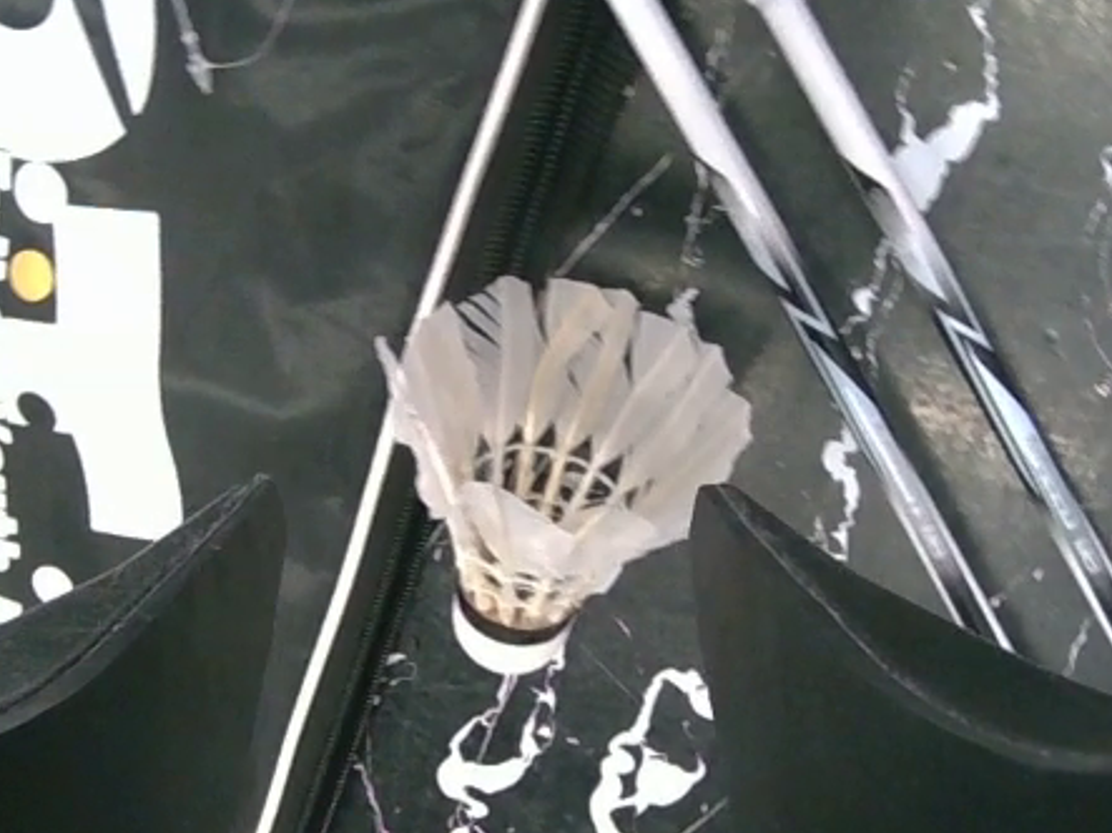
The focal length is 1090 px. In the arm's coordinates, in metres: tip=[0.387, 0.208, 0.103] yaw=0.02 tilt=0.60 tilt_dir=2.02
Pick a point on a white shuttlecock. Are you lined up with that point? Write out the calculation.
White shuttlecock: at (571, 415)
Spot straight below the gripper: (587, 356)
Gap right in the image ≈ -0.001 m
Gap up in the image ≈ -0.011 m
Image right, in the arm's axes = (cos(yaw), sin(yaw)) = (cos(0.02), sin(0.02)) = (1.000, 0.020)
Image up, in the arm's axes = (-sin(yaw), cos(yaw)) = (-0.020, 1.000)
Move = gap right × image right + gap up × image up = -0.001 × (1.000, 0.020) + (-0.011) × (-0.020, 1.000) = (-0.001, -0.011) m
New position = tip + move = (0.387, 0.208) + (-0.001, -0.011) = (0.386, 0.197) m
Distance to move = √((-0.001)² + (-0.011)²) = 0.011 m
Lined up (within 0.02 m)? 0.011 < 0.02, so yes
